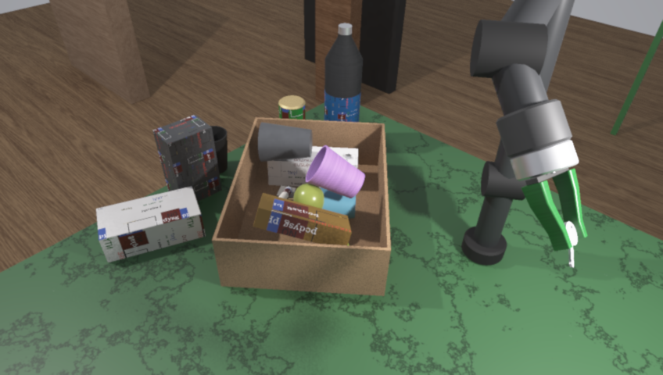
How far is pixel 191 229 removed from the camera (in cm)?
94.7

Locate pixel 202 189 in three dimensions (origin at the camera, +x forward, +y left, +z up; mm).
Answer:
(1045, 284, -4)

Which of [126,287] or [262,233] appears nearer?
[126,287]

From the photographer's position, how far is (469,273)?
0.911m

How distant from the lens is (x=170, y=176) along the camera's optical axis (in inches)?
39.79

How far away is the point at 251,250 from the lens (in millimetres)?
809

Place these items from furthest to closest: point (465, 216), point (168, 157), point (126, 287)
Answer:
point (465, 216) → point (168, 157) → point (126, 287)

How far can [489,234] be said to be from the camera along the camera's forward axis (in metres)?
0.895

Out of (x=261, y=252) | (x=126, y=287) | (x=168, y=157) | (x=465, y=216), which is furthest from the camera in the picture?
(x=465, y=216)

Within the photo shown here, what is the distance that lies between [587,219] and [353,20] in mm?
2019

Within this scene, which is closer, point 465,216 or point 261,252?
point 261,252

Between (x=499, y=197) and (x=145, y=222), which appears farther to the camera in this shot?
(x=145, y=222)

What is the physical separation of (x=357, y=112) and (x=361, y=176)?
0.957ft

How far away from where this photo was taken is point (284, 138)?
3.291 feet

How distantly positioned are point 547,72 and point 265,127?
1.819ft

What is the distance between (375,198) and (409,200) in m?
0.076

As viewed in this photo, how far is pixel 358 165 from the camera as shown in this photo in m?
1.168

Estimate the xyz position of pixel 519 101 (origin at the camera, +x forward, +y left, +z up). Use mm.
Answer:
(512, -202, 93)

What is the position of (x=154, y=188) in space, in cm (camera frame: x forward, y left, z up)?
(246.3, 91.7, -0.6)

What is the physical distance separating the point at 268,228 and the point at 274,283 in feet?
0.368

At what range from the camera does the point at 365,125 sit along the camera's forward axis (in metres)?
1.098

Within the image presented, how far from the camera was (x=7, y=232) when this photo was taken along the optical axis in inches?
86.53

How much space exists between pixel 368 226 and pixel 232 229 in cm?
28.1
